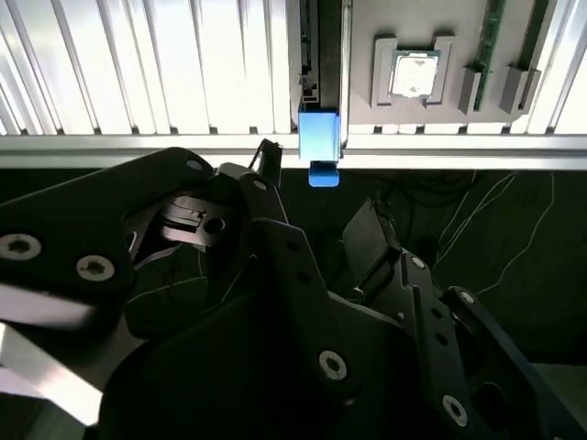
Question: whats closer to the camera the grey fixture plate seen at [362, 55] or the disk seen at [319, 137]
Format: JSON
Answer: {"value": "disk"}

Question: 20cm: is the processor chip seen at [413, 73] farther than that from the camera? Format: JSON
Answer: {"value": true}

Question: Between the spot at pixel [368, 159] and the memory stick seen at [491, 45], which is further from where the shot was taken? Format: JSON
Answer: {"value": "spot at pixel [368, 159]"}

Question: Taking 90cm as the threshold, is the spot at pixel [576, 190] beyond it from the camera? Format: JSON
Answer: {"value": true}

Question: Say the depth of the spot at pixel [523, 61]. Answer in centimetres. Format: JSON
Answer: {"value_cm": 29.1}

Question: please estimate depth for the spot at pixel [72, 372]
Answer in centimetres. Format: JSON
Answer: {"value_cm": 5.9}

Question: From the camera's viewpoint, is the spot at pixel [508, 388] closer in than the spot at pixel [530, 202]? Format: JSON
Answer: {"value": true}

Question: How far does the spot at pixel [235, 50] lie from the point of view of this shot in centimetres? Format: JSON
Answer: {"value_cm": 31.3}

